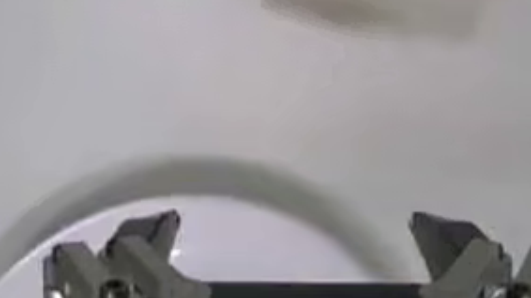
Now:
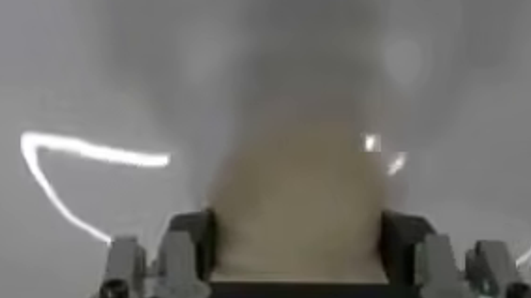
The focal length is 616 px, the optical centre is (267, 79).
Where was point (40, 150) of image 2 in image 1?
out of view
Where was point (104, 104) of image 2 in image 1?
out of view
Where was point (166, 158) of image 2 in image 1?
out of view
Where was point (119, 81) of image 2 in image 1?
out of view
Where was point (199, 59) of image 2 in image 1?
out of view
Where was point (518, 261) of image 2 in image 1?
out of view
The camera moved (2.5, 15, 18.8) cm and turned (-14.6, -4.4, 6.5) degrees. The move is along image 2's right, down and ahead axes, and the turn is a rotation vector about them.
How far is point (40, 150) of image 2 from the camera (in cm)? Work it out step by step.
Match in image 1: out of view, so can't triangulate
Estimated depth ≈ 25.7 cm
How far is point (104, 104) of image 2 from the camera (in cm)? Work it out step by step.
Match in image 1: out of view, so can't triangulate
Estimated depth ≈ 25.6 cm
